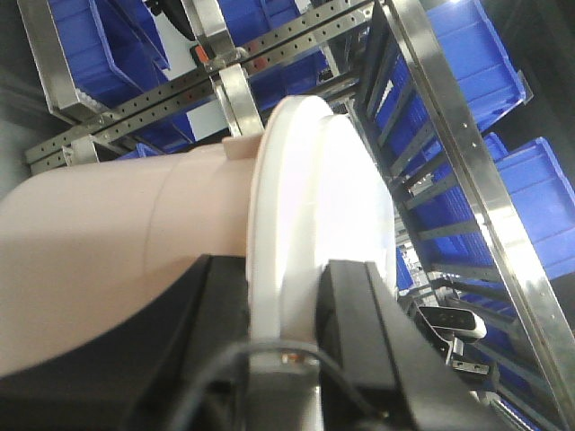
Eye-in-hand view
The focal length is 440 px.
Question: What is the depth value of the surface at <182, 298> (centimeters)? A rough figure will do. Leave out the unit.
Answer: 9

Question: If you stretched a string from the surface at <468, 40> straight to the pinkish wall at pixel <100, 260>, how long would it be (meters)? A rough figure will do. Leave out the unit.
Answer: 1.33

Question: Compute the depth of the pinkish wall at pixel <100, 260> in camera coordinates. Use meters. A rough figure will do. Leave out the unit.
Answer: 0.13

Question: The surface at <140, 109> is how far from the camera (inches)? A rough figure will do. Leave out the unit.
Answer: 53

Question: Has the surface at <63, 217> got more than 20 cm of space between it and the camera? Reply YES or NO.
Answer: NO.

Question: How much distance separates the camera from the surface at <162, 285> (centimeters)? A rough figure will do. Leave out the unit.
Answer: 12

